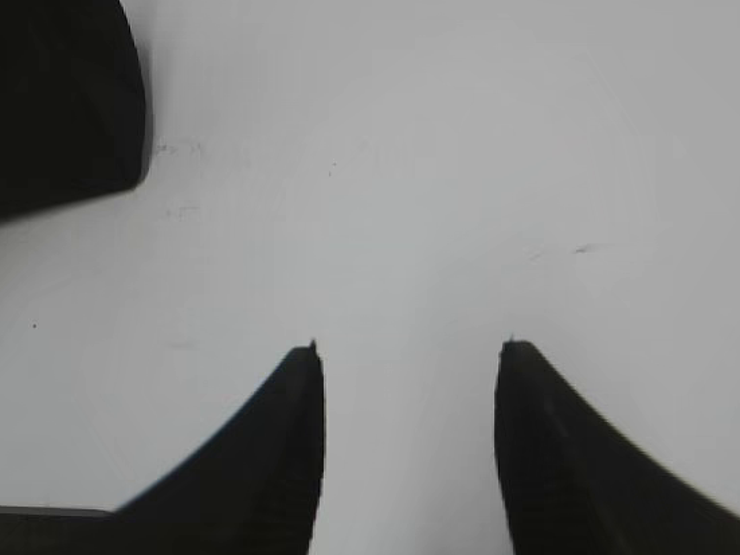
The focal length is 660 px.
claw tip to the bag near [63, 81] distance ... 32.3 centimetres
